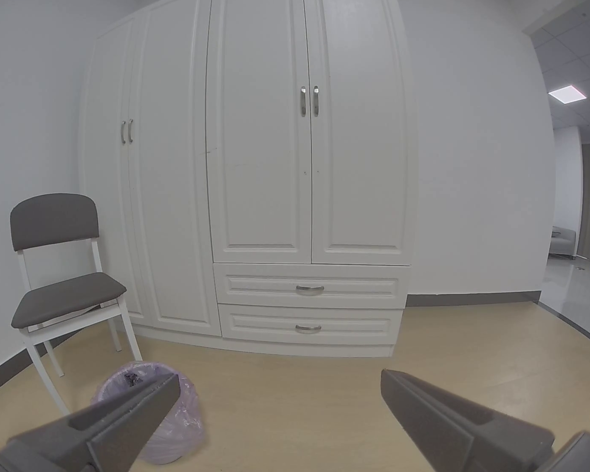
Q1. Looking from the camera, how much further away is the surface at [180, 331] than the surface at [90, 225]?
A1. That's about 0.221m.

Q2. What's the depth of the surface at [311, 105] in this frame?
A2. Approximately 0.752m.

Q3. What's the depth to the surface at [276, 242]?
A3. Depth: 0.836m.

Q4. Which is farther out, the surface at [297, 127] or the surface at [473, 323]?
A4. Probably the surface at [473, 323].

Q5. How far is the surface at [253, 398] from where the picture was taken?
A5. 0.660m from the camera.

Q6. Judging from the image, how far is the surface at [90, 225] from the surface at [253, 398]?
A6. Approximately 0.991m.

